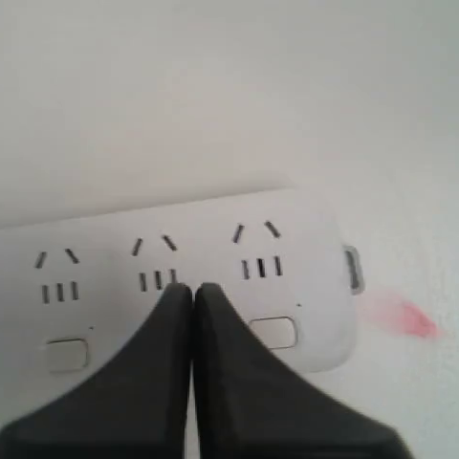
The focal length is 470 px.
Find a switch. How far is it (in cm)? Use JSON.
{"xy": [67, 356], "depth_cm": 19.4}
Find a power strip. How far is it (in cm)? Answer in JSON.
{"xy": [1, 319], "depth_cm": 20.0}
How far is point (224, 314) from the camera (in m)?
0.097
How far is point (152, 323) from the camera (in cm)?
9.4
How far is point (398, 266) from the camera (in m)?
0.201
